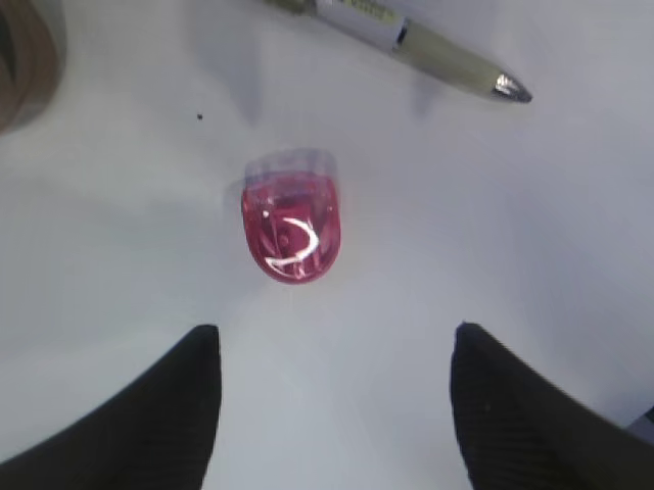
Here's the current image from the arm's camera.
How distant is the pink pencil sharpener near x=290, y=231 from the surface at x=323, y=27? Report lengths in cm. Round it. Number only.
8
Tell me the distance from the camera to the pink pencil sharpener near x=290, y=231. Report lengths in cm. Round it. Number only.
19
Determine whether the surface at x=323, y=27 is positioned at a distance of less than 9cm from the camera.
no
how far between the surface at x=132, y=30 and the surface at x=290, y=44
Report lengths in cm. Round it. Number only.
6
